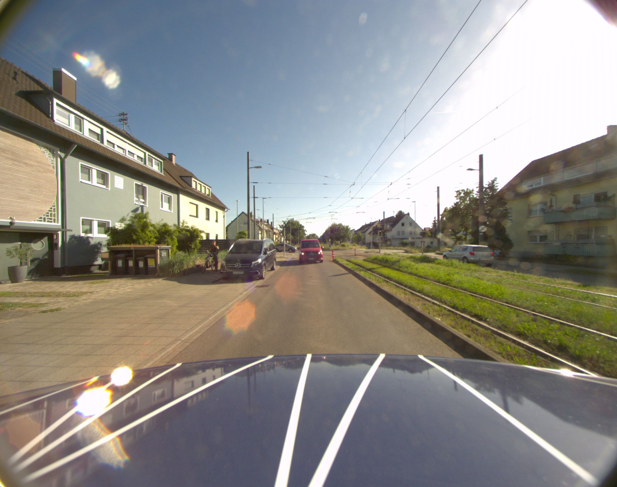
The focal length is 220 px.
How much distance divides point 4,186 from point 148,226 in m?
4.84

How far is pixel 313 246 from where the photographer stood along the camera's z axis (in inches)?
736

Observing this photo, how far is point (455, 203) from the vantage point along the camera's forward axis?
158 ft

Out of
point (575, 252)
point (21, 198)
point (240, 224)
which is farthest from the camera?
point (240, 224)

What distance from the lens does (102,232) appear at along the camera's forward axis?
12723 millimetres

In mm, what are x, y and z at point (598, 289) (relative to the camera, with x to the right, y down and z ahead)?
(10328, 1579, 7756)

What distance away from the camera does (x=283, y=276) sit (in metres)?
11.5

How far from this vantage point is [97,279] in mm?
10386

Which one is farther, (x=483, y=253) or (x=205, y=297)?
(x=483, y=253)

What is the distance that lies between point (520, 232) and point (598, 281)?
56.7 feet

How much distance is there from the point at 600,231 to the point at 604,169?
4931 millimetres

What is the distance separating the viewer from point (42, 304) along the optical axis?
20.0 feet

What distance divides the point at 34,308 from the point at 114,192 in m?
10.1

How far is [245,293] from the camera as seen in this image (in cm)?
770

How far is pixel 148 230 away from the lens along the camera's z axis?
12051 mm

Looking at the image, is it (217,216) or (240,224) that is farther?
(240,224)

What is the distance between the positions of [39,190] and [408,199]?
78.8 ft

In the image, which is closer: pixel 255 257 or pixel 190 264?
pixel 255 257

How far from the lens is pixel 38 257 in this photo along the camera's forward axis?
32.2ft

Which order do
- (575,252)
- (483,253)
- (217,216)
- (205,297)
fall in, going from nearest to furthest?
1. (205,297)
2. (483,253)
3. (575,252)
4. (217,216)

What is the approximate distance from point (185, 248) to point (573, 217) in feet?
104

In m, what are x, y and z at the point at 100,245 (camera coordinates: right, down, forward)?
(-11.99, -0.05, 12.41)

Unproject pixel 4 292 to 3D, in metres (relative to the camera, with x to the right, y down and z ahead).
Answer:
(-10.65, 1.63, 7.55)
